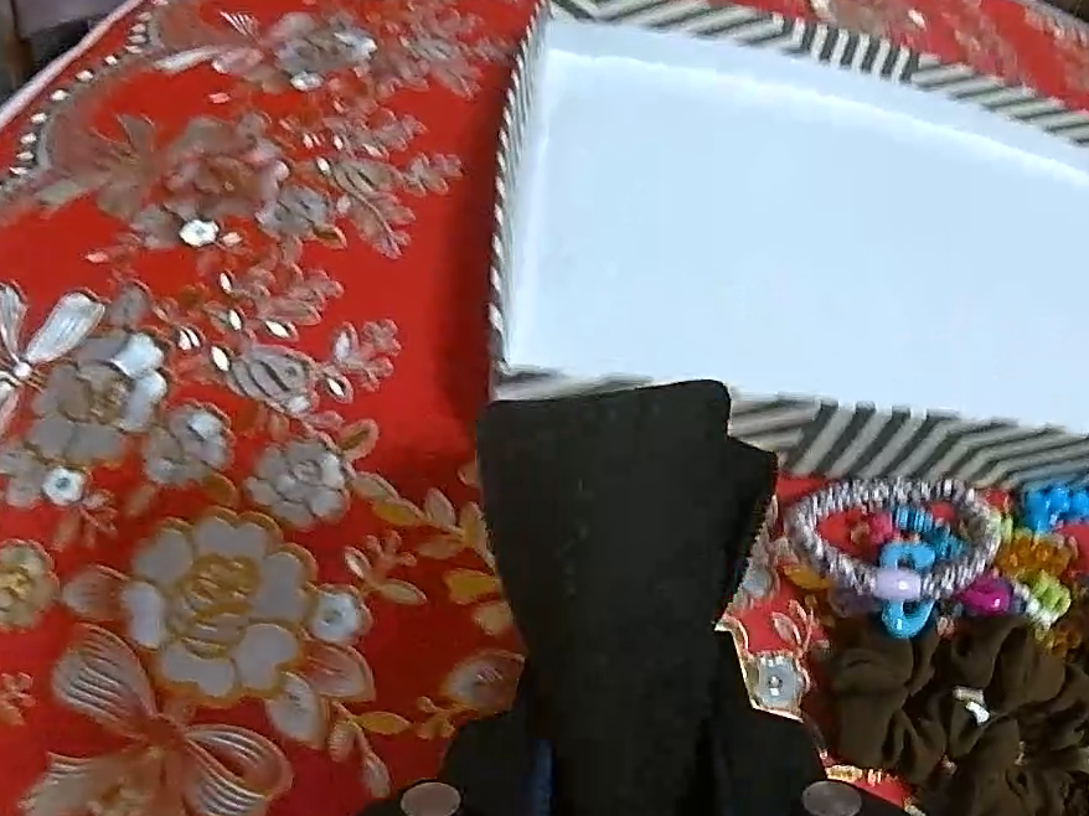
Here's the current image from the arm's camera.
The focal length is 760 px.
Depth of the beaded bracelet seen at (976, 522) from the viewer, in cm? About 19.7 centimeters.
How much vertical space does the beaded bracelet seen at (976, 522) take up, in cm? About 3.0 centimeters.
